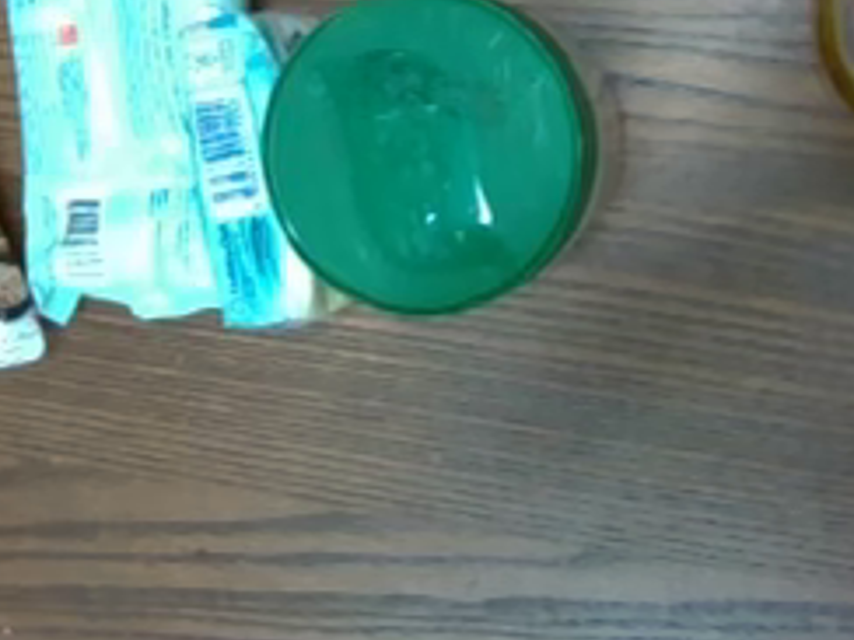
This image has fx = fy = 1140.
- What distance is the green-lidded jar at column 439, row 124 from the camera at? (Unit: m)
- Around 0.223 meters.
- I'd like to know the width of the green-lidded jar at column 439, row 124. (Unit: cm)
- Just about 6.7 centimeters.
